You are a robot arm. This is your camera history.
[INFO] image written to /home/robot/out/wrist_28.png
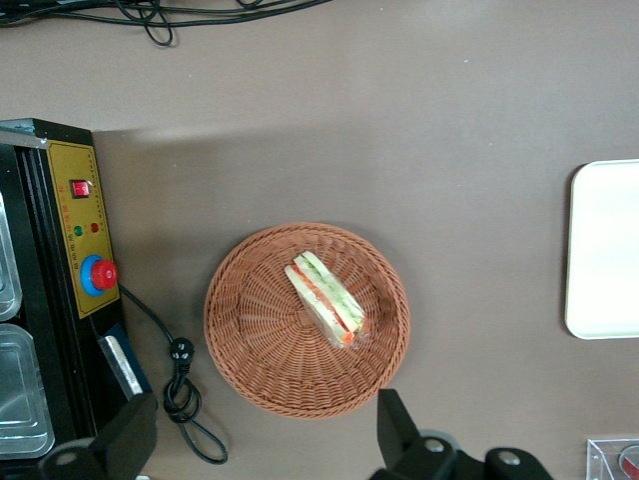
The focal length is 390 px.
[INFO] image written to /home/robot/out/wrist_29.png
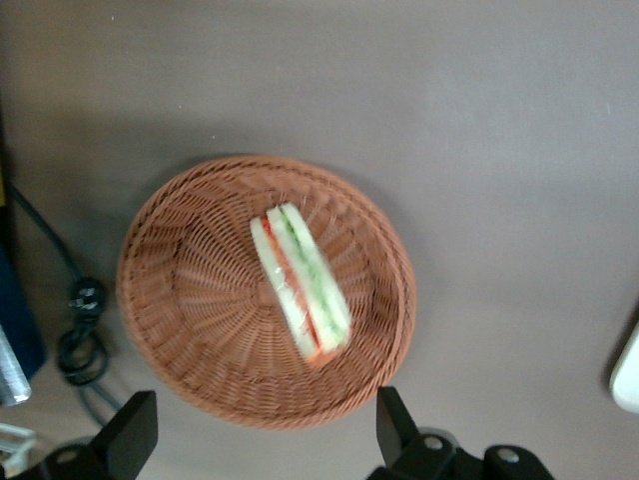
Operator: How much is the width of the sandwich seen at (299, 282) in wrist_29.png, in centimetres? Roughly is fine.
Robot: To fit around the sandwich seen at (299, 282) in wrist_29.png, the fingers should spread 5 centimetres.
